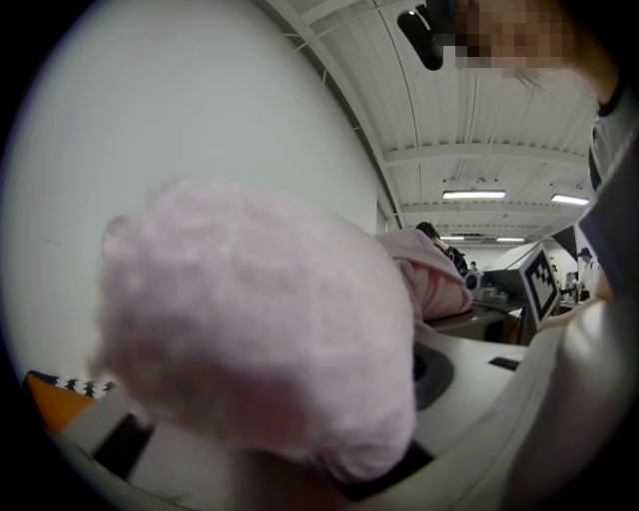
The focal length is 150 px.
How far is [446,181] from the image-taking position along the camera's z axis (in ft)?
7.269

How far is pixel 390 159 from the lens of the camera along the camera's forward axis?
1949 millimetres

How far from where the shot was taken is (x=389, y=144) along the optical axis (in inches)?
71.49

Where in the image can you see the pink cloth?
(259, 329)

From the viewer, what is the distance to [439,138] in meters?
1.449
